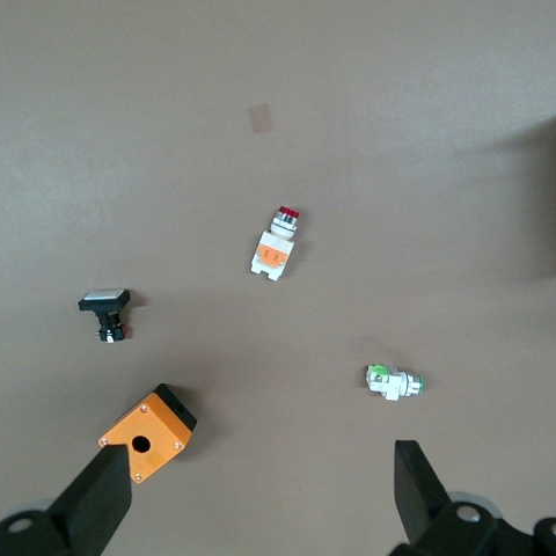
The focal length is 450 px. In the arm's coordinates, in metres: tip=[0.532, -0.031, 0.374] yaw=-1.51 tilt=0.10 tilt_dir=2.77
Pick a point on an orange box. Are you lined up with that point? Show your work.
Orange box: at (147, 433)
Going straight down, the gripper lands at: (298, 278)
Error right in the picture ≈ -0.172 m
Error up in the picture ≈ -0.166 m
Picture right, in the arm's axes = (cos(yaw), sin(yaw)) = (cos(-1.51), sin(-1.51)) = (0.061, -0.998)
Picture up, in the arm's axes = (-sin(yaw), cos(yaw)) = (0.998, 0.061)
Move = error right * picture right + error up * picture up = -0.172 * (0.061, -0.998) + (-0.166) * (0.998, 0.061) = (-0.176, 0.162) m
Goal = tip + move = (0.532, -0.031) + (-0.176, 0.162) = (0.356, 0.131) m
Length of the move = sqrt((-0.176)^2 + 0.162^2) = 0.239 m
Lined up (within 0.02 m)? 0.239 >= 0.02, so no
